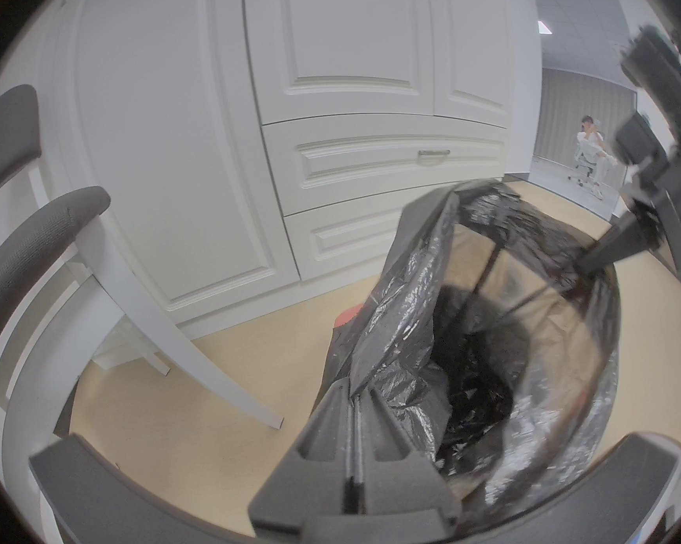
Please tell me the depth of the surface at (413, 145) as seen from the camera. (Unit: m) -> 0.421 m
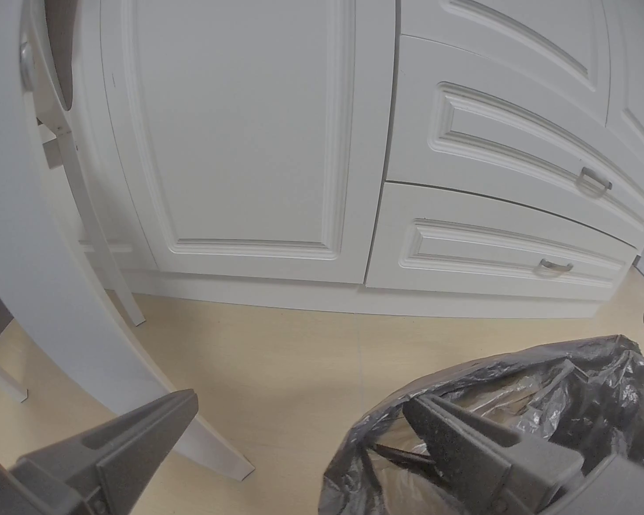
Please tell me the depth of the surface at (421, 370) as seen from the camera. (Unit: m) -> 0.346 m
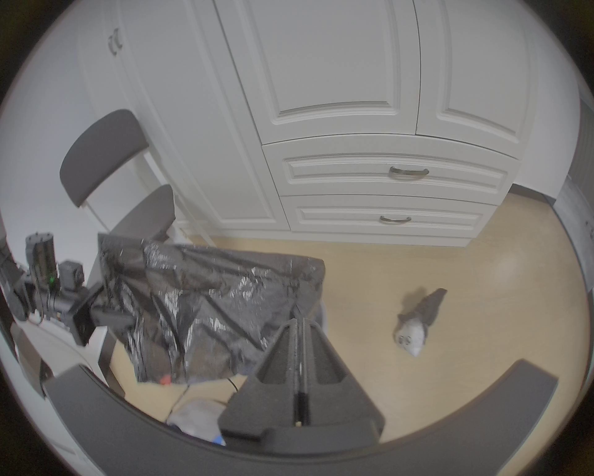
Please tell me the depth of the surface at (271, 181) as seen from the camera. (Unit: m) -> 0.498 m
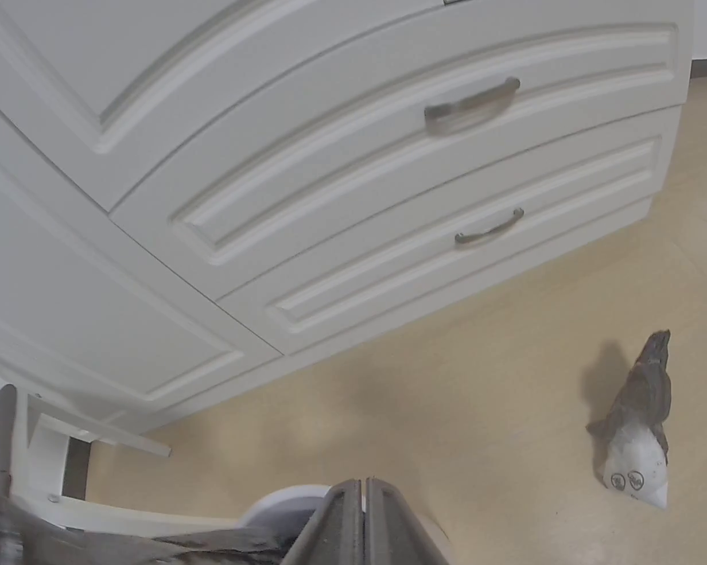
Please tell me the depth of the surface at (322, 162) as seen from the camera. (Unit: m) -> 0.303 m
